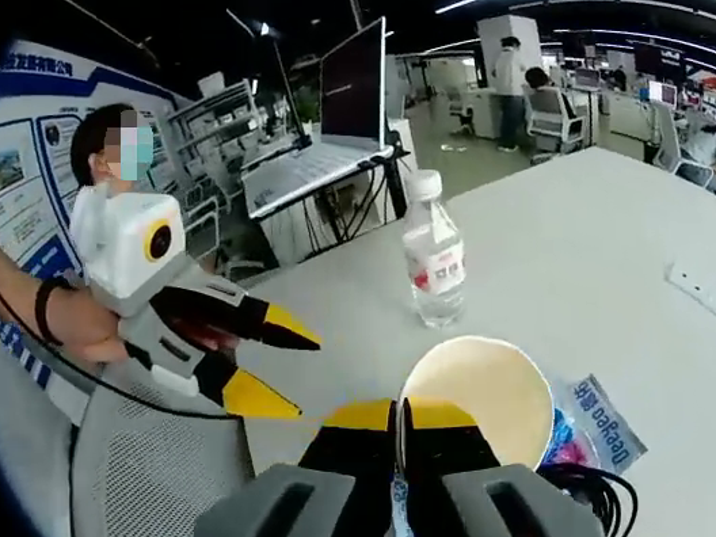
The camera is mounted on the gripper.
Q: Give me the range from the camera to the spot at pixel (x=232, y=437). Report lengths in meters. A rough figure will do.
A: I'd say 0.26 m.
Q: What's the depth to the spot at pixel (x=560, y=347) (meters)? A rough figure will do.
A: The depth is 0.24 m.
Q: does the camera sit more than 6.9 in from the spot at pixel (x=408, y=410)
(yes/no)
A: no
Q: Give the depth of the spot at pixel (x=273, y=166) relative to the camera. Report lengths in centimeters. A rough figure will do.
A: The camera is 66 cm from the spot at pixel (x=273, y=166).
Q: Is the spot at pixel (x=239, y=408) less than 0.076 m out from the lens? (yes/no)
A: no
